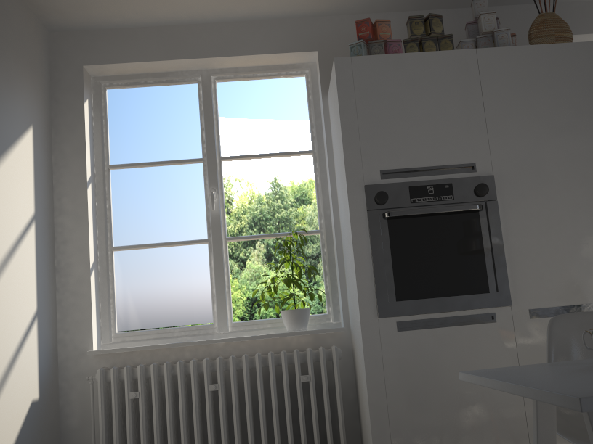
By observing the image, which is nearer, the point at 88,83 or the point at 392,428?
the point at 392,428

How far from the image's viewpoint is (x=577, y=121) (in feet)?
9.91

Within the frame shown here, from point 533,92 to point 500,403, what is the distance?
146 centimetres

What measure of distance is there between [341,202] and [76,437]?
1.77m

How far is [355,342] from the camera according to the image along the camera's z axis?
10.2 ft

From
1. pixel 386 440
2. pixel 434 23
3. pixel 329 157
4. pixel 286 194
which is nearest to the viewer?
pixel 386 440

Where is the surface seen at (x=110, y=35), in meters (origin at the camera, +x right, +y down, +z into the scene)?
(-1.02, -1.03, 3.61)

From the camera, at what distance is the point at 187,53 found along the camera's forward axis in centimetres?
360

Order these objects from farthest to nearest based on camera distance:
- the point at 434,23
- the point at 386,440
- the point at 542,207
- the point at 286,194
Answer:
1. the point at 286,194
2. the point at 434,23
3. the point at 542,207
4. the point at 386,440

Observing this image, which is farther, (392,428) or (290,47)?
(290,47)

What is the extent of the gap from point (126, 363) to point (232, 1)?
1.95m

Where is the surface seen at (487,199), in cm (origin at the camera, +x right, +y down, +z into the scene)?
(88, -11, 294)

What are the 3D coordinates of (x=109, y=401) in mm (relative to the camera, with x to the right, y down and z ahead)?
(-930, 896, 3238)

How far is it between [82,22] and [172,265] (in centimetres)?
139

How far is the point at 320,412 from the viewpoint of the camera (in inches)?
129

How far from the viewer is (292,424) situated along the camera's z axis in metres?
3.26

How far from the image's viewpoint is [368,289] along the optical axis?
113 inches

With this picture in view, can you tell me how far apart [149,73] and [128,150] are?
1.51ft

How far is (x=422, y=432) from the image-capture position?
2.77 m

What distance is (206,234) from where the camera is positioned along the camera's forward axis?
362 centimetres

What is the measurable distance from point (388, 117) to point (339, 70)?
0.32 meters

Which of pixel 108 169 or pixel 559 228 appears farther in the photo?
pixel 108 169

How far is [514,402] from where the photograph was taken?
9.15ft
